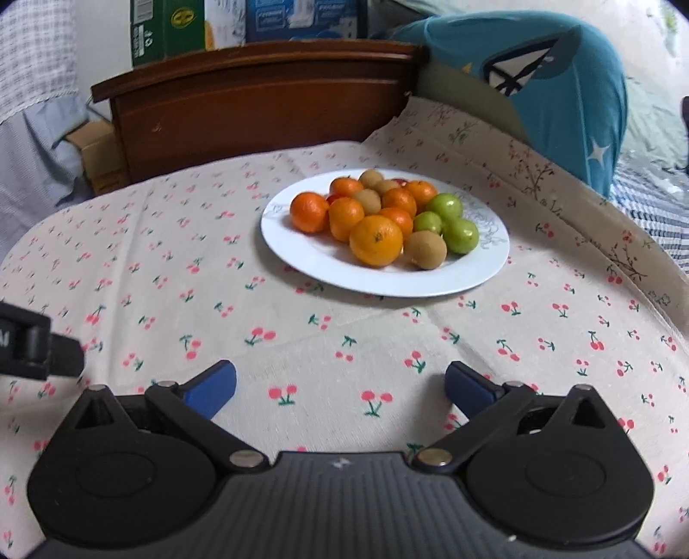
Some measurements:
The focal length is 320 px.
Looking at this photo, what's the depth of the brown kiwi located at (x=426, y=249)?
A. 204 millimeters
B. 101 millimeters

A.

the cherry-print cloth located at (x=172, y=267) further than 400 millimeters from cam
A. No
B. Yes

A.

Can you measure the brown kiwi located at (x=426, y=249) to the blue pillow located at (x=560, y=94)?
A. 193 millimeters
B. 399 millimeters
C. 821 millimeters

A.

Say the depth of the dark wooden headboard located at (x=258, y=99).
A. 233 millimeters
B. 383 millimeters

B.

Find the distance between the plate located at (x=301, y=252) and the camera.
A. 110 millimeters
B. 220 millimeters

B.

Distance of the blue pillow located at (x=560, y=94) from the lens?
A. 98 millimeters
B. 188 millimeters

B.

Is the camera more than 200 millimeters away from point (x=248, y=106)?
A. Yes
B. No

A.

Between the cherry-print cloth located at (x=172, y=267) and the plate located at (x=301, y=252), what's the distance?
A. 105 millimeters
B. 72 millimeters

A.

